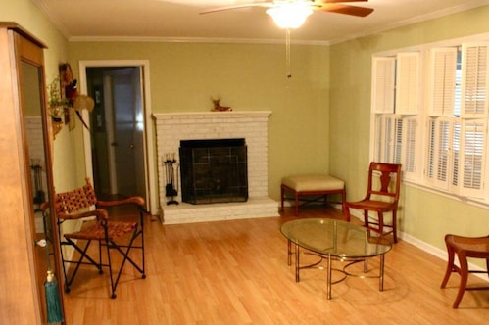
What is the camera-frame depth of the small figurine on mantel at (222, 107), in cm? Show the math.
Opposite edges: (211, 108), (232, 108)
Actual span across the line of sight ≈ 28.4 cm
Span in pixels = 232 − 211 = 21 px
Focal length ≈ 530 px
Depth = focal length × actual span / span in pixels = 530 × 28.4 / 21 = 716.8 cm
